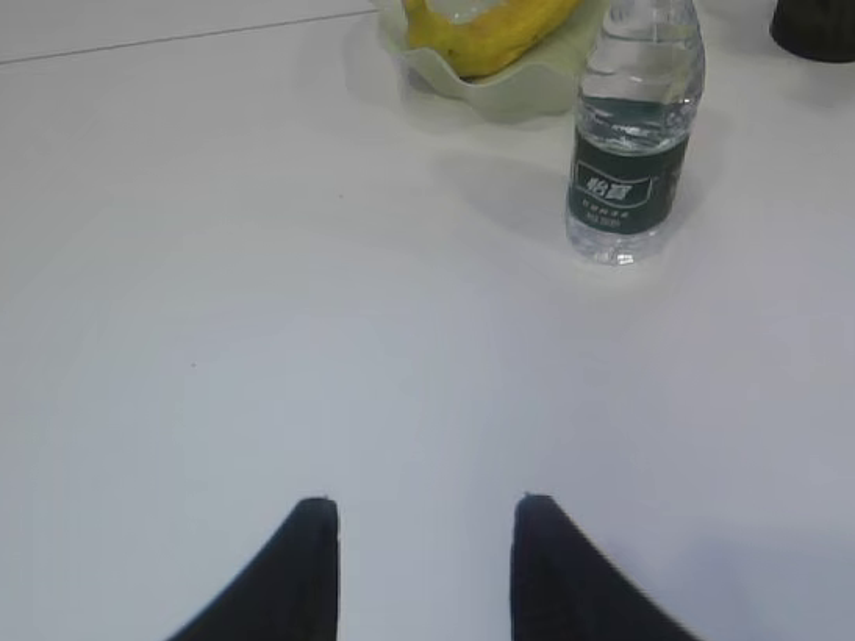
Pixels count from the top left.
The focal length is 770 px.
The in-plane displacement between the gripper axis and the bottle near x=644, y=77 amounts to 11 cm to the right and 6 cm up.
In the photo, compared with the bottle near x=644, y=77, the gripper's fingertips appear lower.
